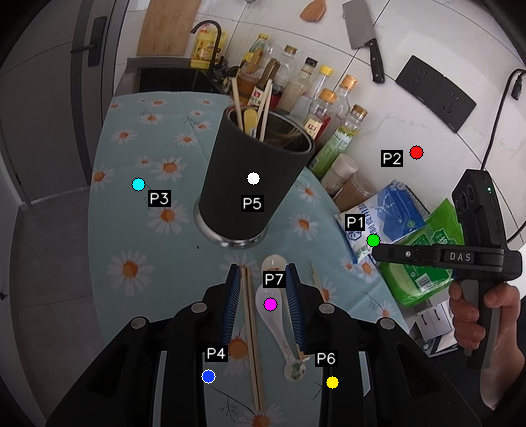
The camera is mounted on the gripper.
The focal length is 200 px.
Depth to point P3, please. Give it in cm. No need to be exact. 28 centimetres
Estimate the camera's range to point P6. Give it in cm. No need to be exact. 4 centimetres
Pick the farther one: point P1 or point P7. point P1
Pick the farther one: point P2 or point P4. point P2
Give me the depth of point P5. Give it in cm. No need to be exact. 19 centimetres
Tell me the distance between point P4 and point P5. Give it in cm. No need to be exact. 22 centimetres
